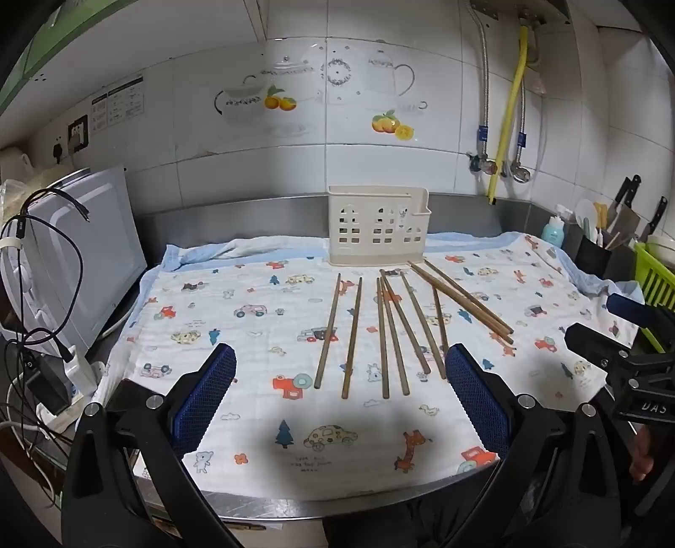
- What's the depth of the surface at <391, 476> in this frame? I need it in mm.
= 179
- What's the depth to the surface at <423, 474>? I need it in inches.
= 7.0
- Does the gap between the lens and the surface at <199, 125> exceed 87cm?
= Nope
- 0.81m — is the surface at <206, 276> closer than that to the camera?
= Yep
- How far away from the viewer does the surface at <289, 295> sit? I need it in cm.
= 41.8
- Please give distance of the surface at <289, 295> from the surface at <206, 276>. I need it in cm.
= 18.4
